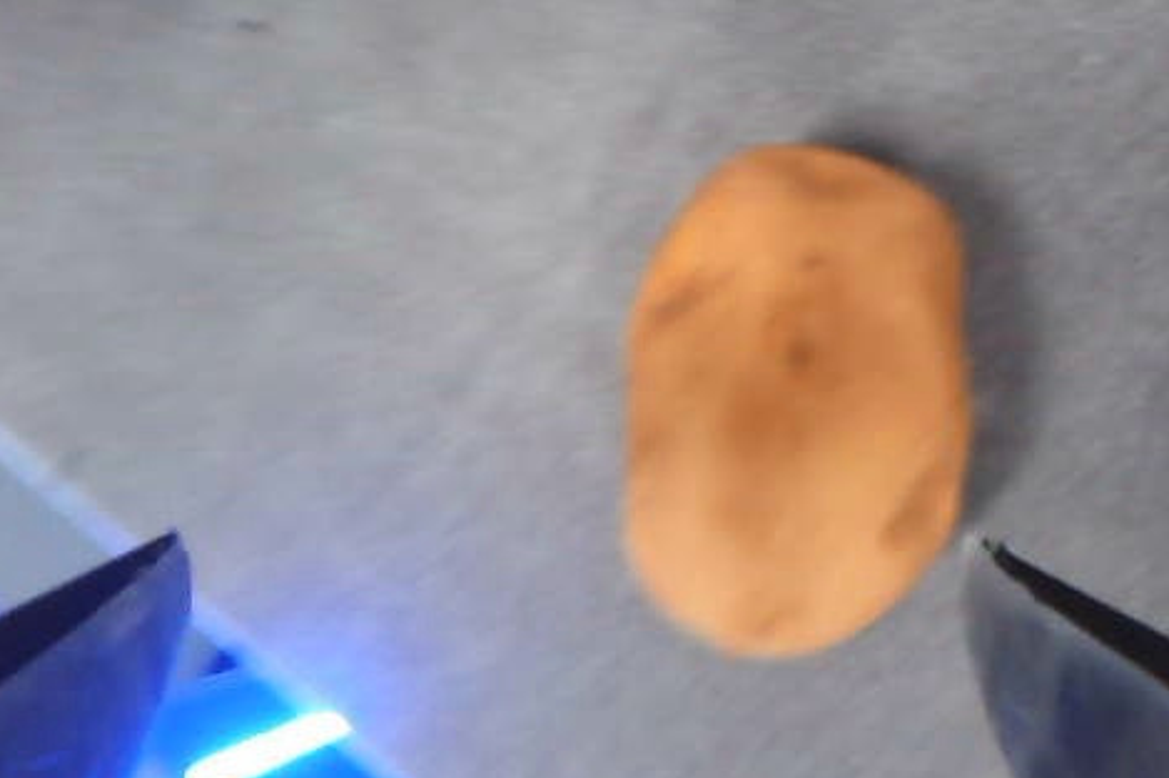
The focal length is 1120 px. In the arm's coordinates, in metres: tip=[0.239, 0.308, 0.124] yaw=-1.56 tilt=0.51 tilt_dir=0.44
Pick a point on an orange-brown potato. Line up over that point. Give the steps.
Orange-brown potato: pixel (801, 397)
Going straight down, the gripper lands at: (674, 526)
Gap right in the image ≈ 0.022 m
Gap up in the image ≈ 0.023 m
Image right, in the arm's axes = (cos(yaw), sin(yaw)) = (cos(-1.56), sin(-1.56)) = (0.011, -1.000)
Image up, in the arm's axes = (-sin(yaw), cos(yaw)) = (1.000, 0.011)
Move = gap right * image right + gap up * image up = 0.022 * (0.011, -1.000) + 0.023 * (1.000, 0.011) = (0.023, -0.022) m
Target = tip + move = (0.239, 0.308) + (0.023, -0.022) = (0.262, 0.286) m
Length of the move = sqrt(0.023^2 + (-0.022)^2) = 0.032 m
Lined up already (within 0.02 m)? 0.032 >= 0.02, so no
